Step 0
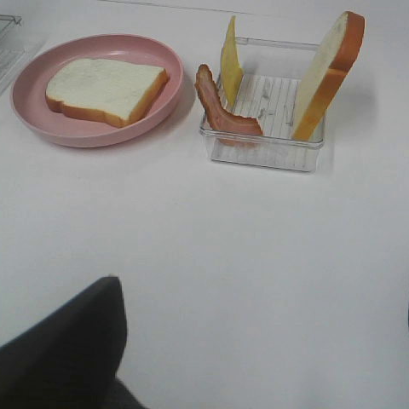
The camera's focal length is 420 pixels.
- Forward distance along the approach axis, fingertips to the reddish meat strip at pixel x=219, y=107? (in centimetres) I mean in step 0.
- The reddish meat strip at pixel x=219, y=107 is 36.7 cm ahead.
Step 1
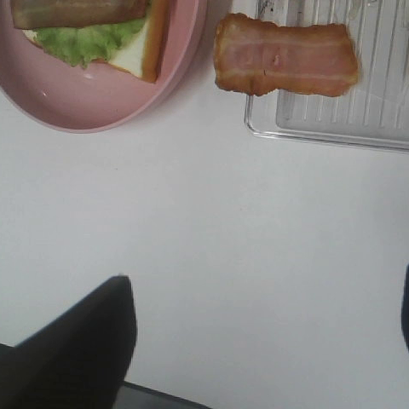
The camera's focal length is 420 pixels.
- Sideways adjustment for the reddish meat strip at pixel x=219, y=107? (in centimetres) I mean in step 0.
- Estimate: 3.8 cm to the left.
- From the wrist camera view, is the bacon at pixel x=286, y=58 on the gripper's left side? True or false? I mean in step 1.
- false
